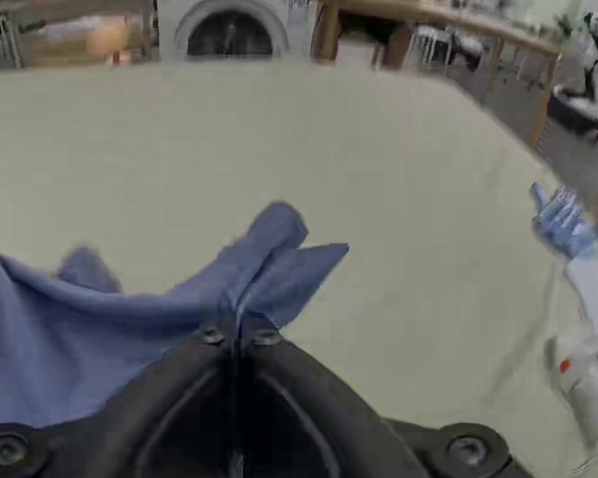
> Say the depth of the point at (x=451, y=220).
about 16.2 in
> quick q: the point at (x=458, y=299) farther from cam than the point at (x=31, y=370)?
yep
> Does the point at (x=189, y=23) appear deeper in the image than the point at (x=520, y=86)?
nope
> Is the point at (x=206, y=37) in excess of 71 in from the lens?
nope
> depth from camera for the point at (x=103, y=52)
about 45.3 in
